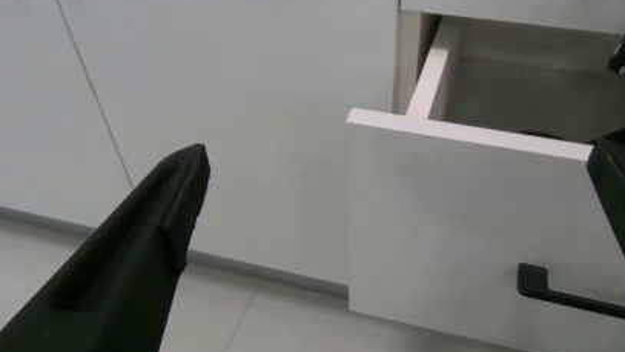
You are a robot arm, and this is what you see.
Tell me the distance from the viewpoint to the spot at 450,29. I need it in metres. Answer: 0.478 metres.
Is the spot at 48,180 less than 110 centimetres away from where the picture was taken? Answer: Yes.
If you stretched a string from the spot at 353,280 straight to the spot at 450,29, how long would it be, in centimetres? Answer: 25.8 centimetres.
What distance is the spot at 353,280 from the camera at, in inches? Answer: 16.1 inches.
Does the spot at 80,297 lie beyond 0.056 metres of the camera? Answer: Yes.
